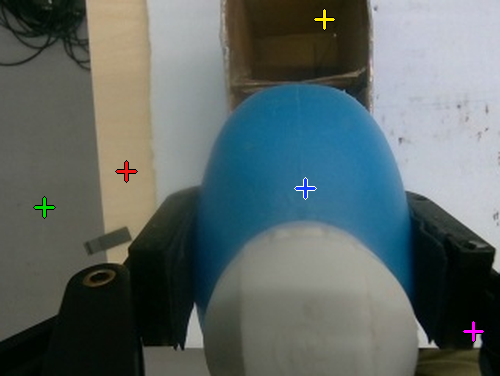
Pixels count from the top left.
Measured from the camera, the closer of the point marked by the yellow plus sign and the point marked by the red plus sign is the point marked by the yellow plus sign.
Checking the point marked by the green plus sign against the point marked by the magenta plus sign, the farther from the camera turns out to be the point marked by the green plus sign.
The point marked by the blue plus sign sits 7.7 cm from the camera.
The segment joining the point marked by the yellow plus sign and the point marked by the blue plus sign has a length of 34.5 cm.
